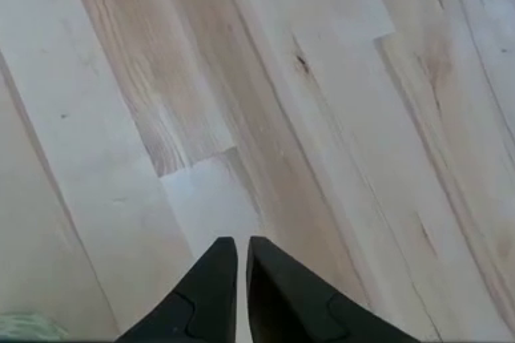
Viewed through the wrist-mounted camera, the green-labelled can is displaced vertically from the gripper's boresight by 6.3 cm down.
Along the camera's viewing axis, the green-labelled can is 17.7 cm out.
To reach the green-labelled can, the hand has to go left.
